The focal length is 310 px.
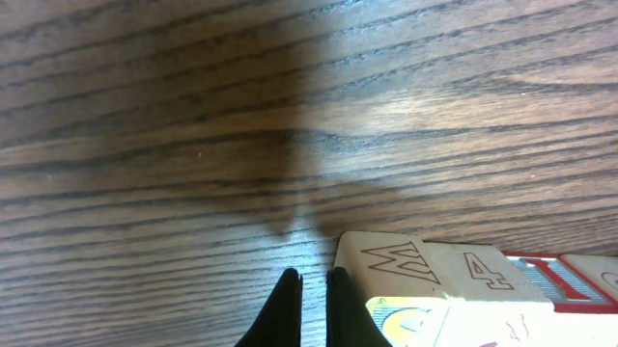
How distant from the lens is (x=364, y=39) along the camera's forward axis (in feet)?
0.27

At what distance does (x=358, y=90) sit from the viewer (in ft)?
0.29

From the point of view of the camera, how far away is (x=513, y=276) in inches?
3.90

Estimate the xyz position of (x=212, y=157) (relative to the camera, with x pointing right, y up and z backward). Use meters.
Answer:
(-0.028, 0.005, -0.092)

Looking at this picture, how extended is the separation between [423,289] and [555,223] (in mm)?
69

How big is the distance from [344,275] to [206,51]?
0.07 m

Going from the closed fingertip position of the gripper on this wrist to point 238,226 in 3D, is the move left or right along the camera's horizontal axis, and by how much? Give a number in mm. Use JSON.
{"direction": "left", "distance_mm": 22}

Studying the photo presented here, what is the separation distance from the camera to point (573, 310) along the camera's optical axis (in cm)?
9.3

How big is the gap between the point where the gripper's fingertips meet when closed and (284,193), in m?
0.03

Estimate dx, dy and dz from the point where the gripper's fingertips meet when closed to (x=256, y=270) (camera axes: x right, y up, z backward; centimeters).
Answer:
(-1.8, 0.0, -1.5)

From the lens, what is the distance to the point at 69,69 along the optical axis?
0.08 meters

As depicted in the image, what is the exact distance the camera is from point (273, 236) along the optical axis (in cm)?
10.5

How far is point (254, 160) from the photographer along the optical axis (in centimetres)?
9.3

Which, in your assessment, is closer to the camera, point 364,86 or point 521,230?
point 364,86

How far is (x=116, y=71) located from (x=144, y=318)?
87 mm

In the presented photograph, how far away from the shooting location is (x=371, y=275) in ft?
0.29

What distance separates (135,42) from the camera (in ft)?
0.25

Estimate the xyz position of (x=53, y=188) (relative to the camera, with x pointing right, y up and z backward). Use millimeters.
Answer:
(-75, -4, -90)

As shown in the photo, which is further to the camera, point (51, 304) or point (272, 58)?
point (51, 304)

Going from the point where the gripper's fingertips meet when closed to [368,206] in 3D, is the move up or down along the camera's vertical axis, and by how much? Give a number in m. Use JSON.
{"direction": "up", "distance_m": 0.023}

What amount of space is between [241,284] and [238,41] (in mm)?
81

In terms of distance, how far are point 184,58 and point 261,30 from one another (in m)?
0.02

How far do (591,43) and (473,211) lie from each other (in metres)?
0.06

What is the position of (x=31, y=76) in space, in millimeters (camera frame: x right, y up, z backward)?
(-70, 25, -78)

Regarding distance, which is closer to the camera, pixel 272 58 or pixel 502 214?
pixel 272 58
